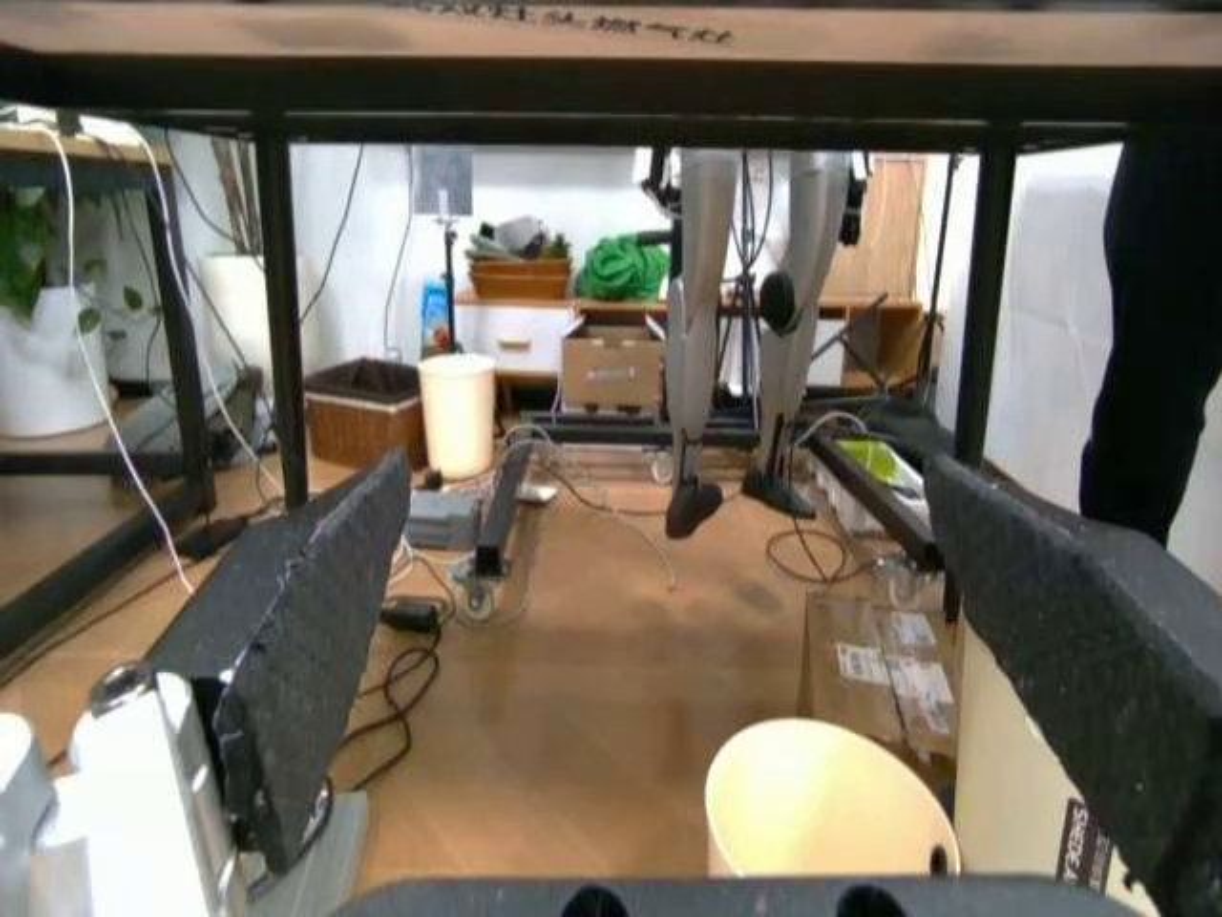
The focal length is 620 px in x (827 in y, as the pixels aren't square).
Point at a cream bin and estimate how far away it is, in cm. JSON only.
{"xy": [825, 799], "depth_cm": 68.2}
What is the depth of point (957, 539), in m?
0.12
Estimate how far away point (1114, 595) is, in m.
0.08
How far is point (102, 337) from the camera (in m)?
2.38
